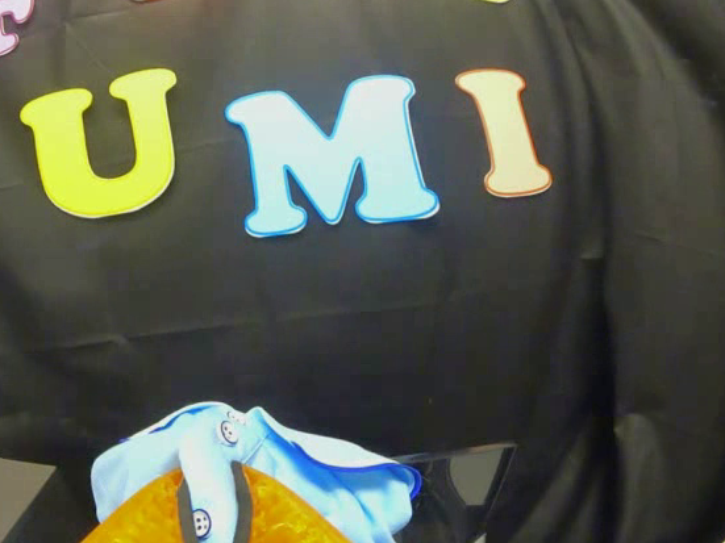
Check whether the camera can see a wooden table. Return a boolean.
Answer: false
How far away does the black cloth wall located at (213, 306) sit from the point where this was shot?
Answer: Its depth is about 0.777 m.
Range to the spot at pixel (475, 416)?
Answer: Around 0.922 m.
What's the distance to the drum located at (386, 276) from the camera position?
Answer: I don't see any drum in this image.
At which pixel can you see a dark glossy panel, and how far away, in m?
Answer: (463, 502), 0.339 m
